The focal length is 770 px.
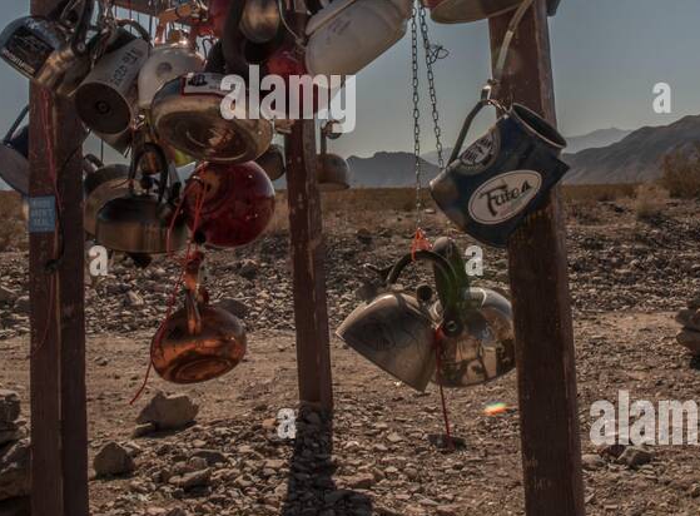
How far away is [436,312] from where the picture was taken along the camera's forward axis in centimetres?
308

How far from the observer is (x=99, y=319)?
9.95m

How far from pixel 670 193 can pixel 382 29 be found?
1970 cm

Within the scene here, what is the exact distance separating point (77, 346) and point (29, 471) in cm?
69

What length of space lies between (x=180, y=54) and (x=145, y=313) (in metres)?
7.73

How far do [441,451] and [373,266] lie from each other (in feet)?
24.8

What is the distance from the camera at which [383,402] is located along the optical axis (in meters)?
5.67

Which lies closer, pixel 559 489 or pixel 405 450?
pixel 559 489

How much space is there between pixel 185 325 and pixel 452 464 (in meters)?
2.09

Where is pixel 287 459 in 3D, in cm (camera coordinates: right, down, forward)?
(-37, 112, 456)

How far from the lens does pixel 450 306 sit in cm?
283

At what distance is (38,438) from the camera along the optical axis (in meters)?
3.67

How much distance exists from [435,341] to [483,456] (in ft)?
7.11

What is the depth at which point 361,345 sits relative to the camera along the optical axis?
2.71 meters

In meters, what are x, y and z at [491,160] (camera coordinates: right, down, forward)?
(0.42, -0.30, 2.36)

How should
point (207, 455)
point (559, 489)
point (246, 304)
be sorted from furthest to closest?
point (246, 304) → point (207, 455) → point (559, 489)

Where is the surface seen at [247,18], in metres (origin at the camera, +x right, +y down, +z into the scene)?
(-0.38, -0.88, 2.73)

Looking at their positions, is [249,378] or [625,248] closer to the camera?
[249,378]

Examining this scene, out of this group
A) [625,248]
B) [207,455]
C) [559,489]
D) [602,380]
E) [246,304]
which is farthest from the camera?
[625,248]

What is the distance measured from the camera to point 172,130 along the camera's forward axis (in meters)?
2.84

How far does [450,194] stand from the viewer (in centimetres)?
238

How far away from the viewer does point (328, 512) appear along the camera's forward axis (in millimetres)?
3921

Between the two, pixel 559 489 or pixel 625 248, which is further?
pixel 625 248
